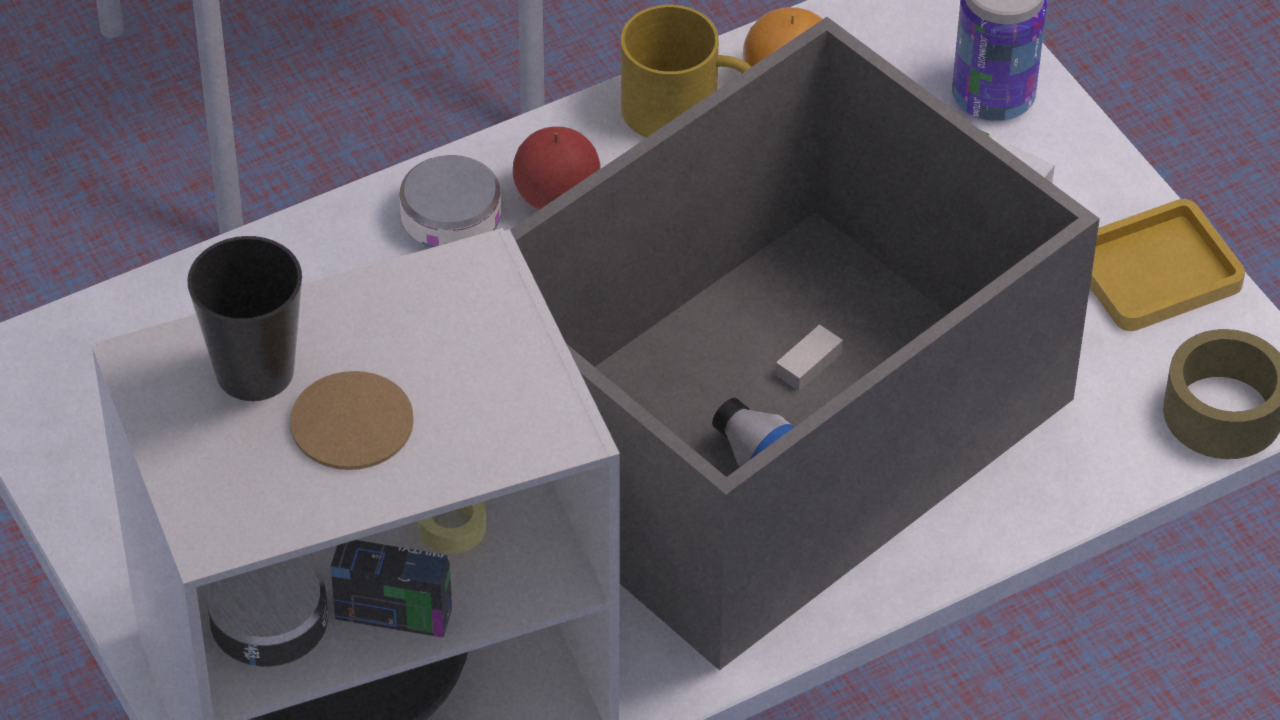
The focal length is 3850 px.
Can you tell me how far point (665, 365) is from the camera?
3162mm

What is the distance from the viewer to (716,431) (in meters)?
3.12

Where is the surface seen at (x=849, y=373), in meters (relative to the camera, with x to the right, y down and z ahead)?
(0.172, 0.011, 3.158)

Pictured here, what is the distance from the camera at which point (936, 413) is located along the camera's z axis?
2.97 meters

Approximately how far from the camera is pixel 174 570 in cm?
262.0

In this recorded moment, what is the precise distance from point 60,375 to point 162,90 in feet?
4.74

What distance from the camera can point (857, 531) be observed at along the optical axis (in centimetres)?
299.8

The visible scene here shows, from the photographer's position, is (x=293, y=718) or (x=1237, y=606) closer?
(x=293, y=718)

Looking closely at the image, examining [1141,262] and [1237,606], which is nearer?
[1141,262]

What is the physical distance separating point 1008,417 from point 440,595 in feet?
1.86

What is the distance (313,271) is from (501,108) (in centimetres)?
133.7

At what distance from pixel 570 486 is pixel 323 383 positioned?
216mm

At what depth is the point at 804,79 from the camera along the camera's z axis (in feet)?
10.26

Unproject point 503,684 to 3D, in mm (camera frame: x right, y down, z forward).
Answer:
(-105, 249, 2949)

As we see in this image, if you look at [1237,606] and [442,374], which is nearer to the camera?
[442,374]

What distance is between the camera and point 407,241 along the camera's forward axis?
3.25m

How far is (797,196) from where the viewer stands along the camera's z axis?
10.612 ft
